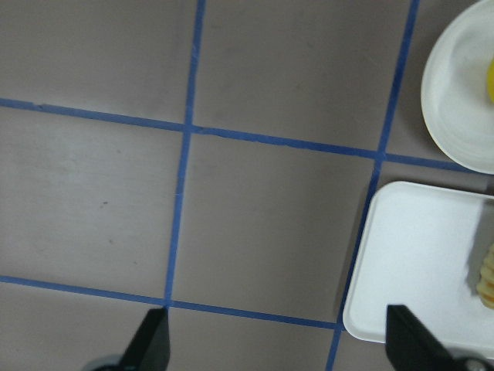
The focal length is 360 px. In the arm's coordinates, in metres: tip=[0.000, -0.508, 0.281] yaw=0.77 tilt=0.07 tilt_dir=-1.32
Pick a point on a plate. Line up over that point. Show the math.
Plate: at (457, 104)
Spot straight below the gripper: (266, 191)
Error right in the picture ~ 0.225 m
Error up in the picture ~ 0.101 m
Picture right, in the arm's axes = (cos(yaw), sin(yaw)) = (cos(0.77), sin(0.77)) = (0.718, 0.696)
Picture up, in the arm's axes = (-sin(yaw), cos(yaw)) = (-0.696, 0.718)
Move = error right * picture right + error up * picture up = 0.225 * (0.718, 0.696) + 0.101 * (-0.696, 0.718) = (0.091, 0.229) m
Goal = tip + move = (0.000, -0.508) + (0.091, 0.229) = (0.091, -0.279) m
Distance to move = sqrt(0.091**2 + 0.229**2) = 0.246 m
Lined up already (within 0.02 m)? 0.246 >= 0.02, so no
